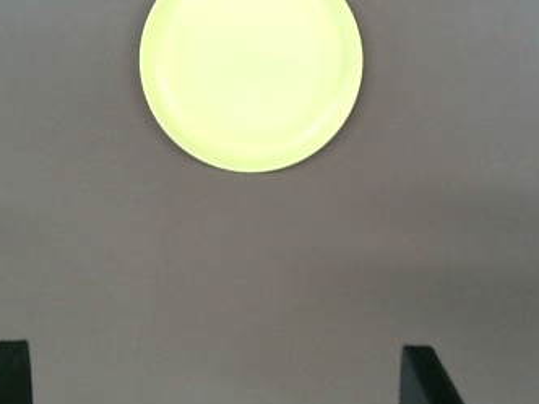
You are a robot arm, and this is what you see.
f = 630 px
Compute the left/right, up/down and forward/back components of the move to the yellow plate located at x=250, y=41, in the hand frame. Report lengths in cm.
Answer:
right: 0.3, up: 9.3 and forward: 38.0
